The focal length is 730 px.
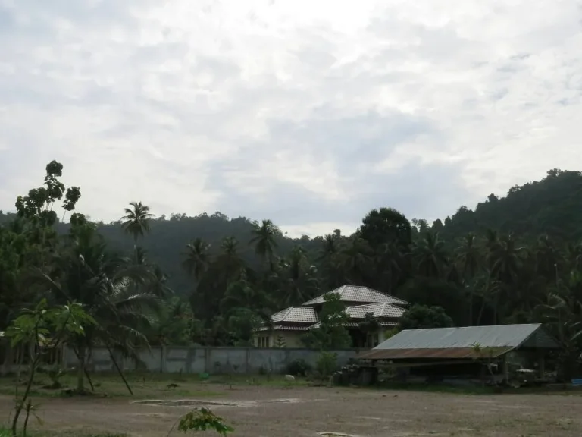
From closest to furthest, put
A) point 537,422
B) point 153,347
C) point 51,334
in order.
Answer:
point 537,422 < point 51,334 < point 153,347

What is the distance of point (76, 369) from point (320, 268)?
123 ft

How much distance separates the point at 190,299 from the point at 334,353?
31.9 meters

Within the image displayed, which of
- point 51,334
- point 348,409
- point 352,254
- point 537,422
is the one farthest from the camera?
point 352,254

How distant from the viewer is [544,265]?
2441 inches

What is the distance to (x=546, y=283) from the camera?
62.0 meters

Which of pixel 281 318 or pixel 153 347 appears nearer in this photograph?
pixel 153 347

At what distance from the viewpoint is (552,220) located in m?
72.8

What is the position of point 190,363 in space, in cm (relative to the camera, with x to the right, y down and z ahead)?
(-578, 836, 4219)

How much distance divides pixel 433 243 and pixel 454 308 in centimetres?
770

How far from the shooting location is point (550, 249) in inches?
2432

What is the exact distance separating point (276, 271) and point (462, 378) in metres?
36.1

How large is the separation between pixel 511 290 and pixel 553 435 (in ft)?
161

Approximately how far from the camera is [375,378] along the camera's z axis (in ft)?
121

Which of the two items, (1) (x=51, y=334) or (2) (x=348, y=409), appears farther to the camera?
(1) (x=51, y=334)

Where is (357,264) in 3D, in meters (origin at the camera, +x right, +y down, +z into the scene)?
(6.08, 4.21, 67.19)

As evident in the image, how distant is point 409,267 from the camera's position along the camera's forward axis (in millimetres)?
68562

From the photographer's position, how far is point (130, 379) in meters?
37.2

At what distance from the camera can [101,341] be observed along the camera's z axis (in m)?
28.8

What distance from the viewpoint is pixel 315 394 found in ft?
96.8

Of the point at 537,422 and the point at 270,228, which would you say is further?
the point at 270,228

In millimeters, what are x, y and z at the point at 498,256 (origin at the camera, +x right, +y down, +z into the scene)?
(17389, 3147, 61438)

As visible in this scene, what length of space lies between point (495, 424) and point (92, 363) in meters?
27.9
